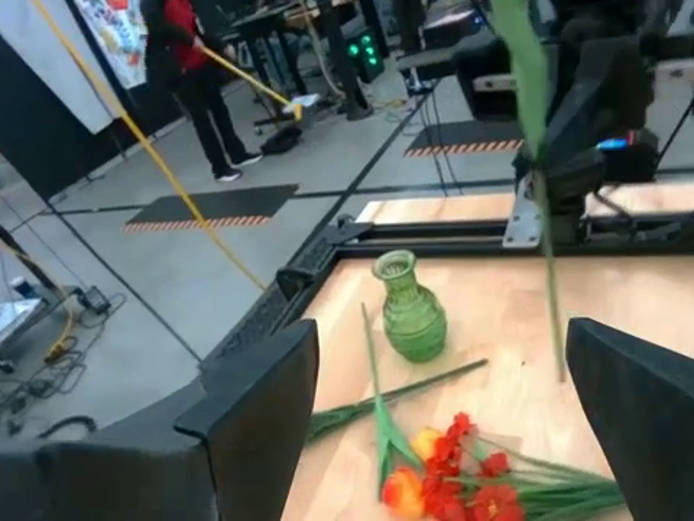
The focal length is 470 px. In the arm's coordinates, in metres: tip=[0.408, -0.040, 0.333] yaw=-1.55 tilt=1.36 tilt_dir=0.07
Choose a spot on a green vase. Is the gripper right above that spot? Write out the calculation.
Green vase: at (412, 307)
Where the gripper would land: below the picture
Error right in the picture ≈ -0.053 m
Error up in the picture ≈ 0.336 m
Picture right, in the arm's axes = (cos(yaw), sin(yaw)) = (cos(-1.55), sin(-1.55)) = (0.021, -1.000)
Picture up, in the arm's axes = (-sin(yaw), cos(yaw)) = (1.000, 0.021)
Move = error right * picture right + error up * picture up = -0.053 * (0.021, -1.000) + 0.336 * (1.000, 0.021) = (0.335, 0.060) m
Goal = tip + move = (0.408, -0.040) + (0.335, 0.060) = (0.743, 0.020) m
Length of the move = sqrt(0.335^2 + 0.060^2) = 0.340 m
Lined up (within 0.02 m)? 0.340 >= 0.02, so no
